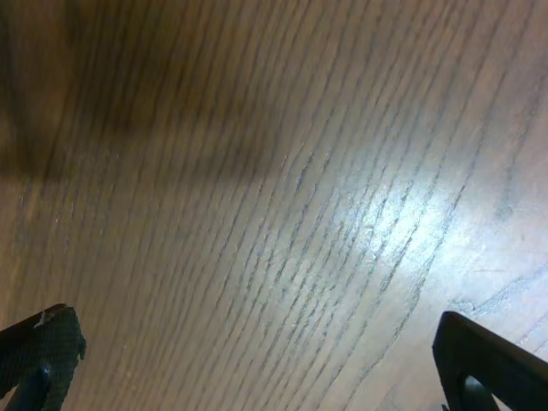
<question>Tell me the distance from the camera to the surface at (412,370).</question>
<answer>roughly 0.187 m</answer>
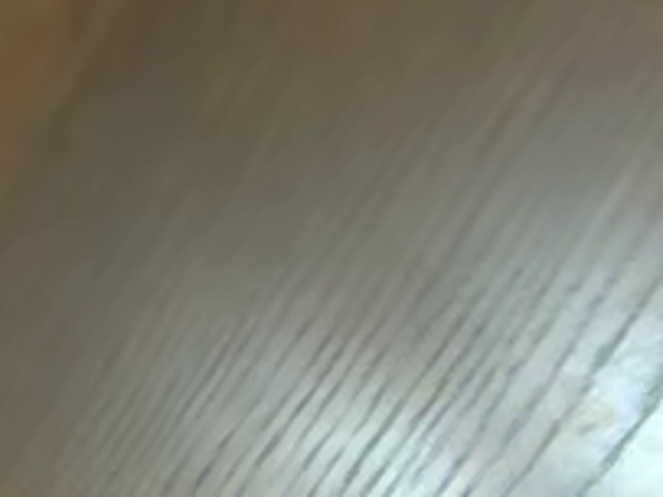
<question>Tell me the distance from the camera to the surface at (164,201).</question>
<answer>roughly 0.244 m</answer>
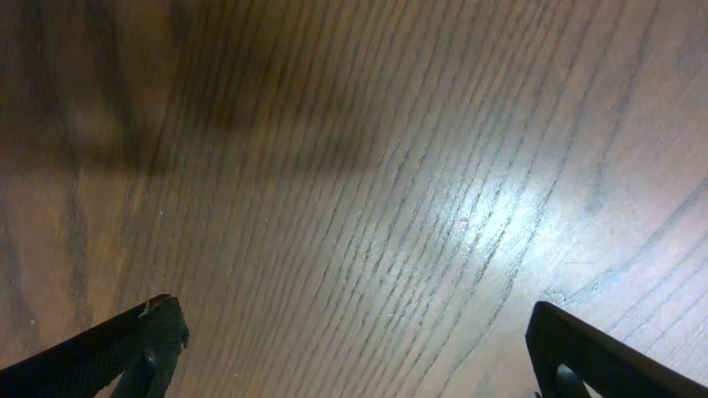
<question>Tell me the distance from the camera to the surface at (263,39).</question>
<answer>roughly 0.120 m</answer>
